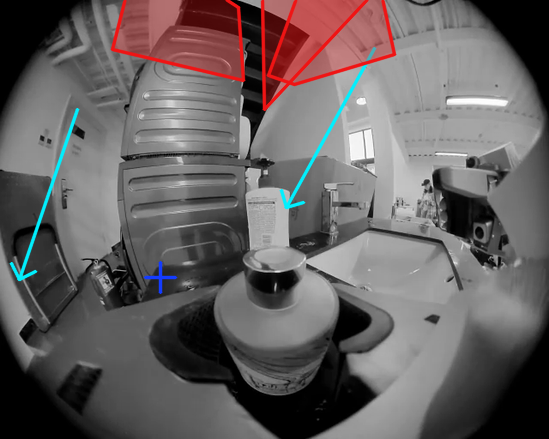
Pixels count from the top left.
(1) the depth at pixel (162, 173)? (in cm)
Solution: approximately 36.0 cm
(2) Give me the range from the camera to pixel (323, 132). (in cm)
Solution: approximately 99.1 cm
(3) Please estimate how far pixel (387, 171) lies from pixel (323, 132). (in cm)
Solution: approximately 96.4 cm
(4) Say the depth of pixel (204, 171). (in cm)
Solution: approximately 44.5 cm
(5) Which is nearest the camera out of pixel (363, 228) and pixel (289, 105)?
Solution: pixel (363, 228)
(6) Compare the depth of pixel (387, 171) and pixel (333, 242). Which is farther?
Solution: pixel (387, 171)
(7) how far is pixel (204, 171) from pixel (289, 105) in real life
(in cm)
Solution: approximately 150.0 cm
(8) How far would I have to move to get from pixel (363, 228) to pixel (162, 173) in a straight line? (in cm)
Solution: approximately 80.4 cm
